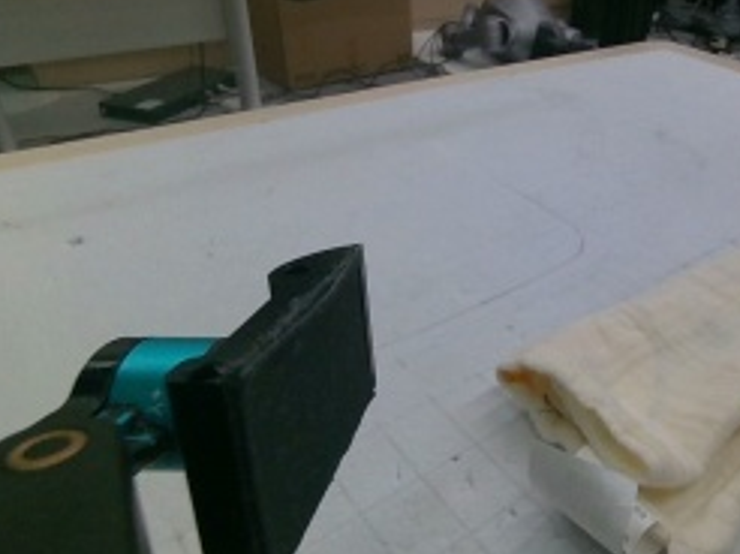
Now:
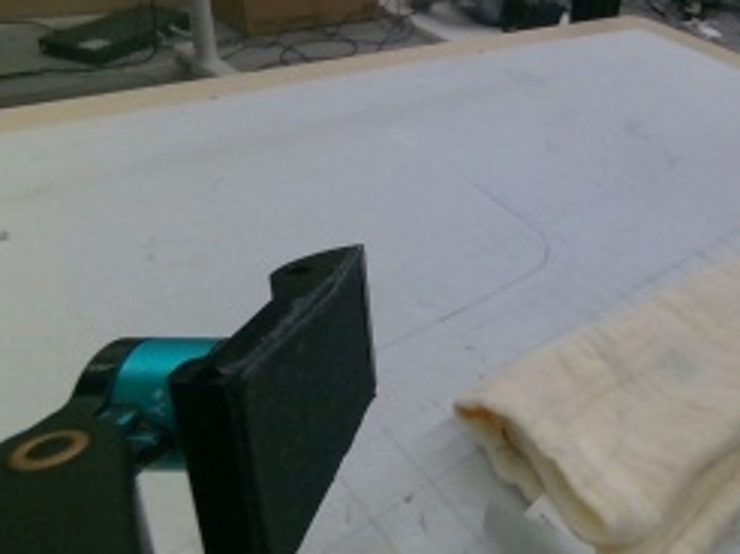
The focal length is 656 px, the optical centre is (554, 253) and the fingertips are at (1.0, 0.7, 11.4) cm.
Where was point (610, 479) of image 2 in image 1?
[650, 430]
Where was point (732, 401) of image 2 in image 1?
out of view
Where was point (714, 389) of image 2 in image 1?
out of view
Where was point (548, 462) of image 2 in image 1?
[589, 412]
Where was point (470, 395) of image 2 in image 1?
[513, 359]
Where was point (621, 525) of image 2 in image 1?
[662, 467]
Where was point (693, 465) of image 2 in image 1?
[732, 419]
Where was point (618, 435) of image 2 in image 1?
[656, 396]
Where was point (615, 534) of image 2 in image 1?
[656, 475]
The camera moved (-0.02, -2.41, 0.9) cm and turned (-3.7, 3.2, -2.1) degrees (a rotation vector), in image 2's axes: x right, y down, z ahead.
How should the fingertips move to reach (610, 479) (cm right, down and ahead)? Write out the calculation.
In image 1: (650, 430)
Lens distortion: small
Corrected for the turn = (650, 430) rotated by (3.7, -3.2, 2.1) degrees = (606, 387)
Parallax in y = 387 - 479 = -92 px
Pixels from centre = 387 - 253 = 134 px
Depth = (focal length * move down - pixels from centre * move ahead) / parallax = (656 * (-2.41) - 134 * 0.9) / (-92) = (-1580.96 - 120.6) / (-92) = -1701.56 / (-92) = 18.5 cm
Right of the camera = (x - centre x) * depth / focal length = (610 - 554) * 18.5 / 656 = 1.6 cm
Down from the camera = (y - centre y) * depth / focal length = (479 - 253) * 18.5 / 656 = 6.4 cm
From the fingertips = (right, down, depth) - fingertips = (1.6, 6.4, 18.5) - (1.0, 0.7, 11.4) = (0.6, 5.7, 7.1) cm
Between the fingers? no
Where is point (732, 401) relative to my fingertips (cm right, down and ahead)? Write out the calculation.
In image 1: out of view, so can't triangulate
Estimated depth ≈ 21.5 cm
Right of the camera = (x - centre x) * depth / focal length = (732 - 554) * 21.5 / 656 = 5.8 cm
Down from the camera = (y - centre y) * depth / focal length = (401 - 253) * 21.5 / 656 = 4.9 cm
From the fingertips = (right, down, depth) - fingertips = (5.8, 4.9, 21.5) - (1.0, 0.7, 11.4) = (4.8, 4.2, 10.1) cm
Between the fingers? no
